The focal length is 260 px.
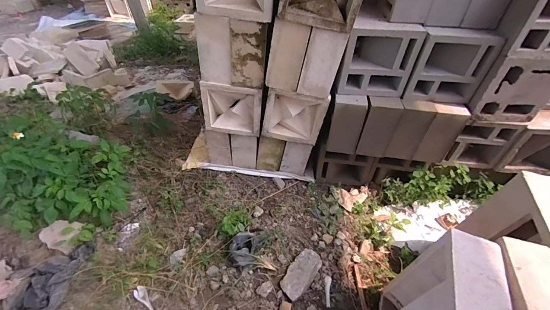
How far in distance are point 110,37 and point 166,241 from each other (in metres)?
1.919

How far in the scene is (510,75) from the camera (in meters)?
0.708

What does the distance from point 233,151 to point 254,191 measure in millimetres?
181

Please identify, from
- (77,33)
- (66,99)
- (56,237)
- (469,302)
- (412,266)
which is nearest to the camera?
(469,302)

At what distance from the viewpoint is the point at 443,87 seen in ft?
2.568

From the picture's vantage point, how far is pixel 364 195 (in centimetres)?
102.2

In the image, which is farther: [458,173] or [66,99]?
[66,99]

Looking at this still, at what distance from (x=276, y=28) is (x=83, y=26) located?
204.6cm

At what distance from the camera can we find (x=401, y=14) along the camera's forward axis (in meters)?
0.702

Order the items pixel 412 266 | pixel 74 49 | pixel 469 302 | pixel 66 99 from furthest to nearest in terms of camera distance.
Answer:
pixel 74 49 > pixel 66 99 > pixel 412 266 > pixel 469 302

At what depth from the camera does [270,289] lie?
0.804m

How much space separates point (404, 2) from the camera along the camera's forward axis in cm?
68.5

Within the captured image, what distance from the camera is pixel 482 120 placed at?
814 mm

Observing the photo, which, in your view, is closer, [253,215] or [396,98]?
[396,98]

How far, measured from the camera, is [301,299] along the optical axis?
0.803 metres

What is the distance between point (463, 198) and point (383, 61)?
64.6 cm

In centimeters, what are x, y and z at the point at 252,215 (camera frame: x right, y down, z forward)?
(-8.3, 22.2, 95.9)

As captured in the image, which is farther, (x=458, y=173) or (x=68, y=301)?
(x=458, y=173)

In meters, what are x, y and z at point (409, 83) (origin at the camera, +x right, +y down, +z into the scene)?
(0.398, -0.210, 0.777)

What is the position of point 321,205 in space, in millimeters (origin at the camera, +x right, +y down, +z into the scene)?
(178, 197, 1019)

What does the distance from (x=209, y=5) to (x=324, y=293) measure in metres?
0.881

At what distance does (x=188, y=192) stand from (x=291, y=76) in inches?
23.41

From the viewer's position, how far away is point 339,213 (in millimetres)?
995
